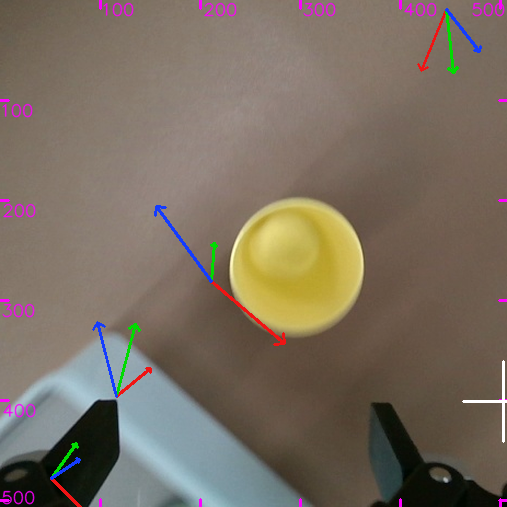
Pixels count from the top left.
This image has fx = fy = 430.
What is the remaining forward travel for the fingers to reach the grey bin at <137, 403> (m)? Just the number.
0.094
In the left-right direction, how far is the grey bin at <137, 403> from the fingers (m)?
0.074 left
